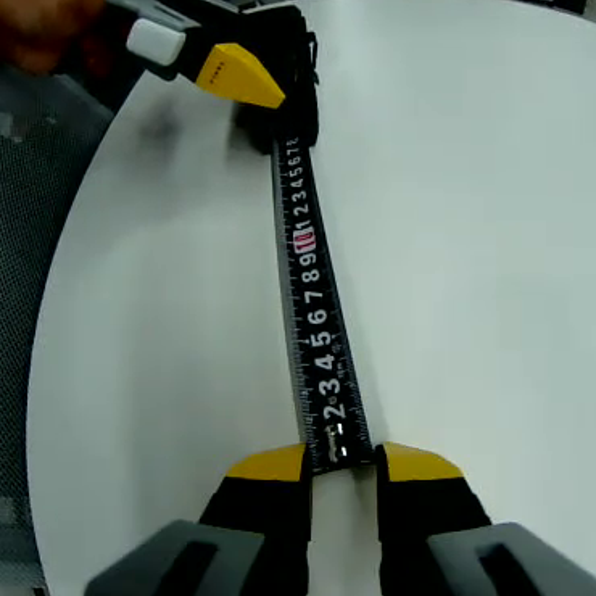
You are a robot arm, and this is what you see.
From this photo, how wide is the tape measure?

~1.0 inches

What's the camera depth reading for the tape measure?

~5.0 inches

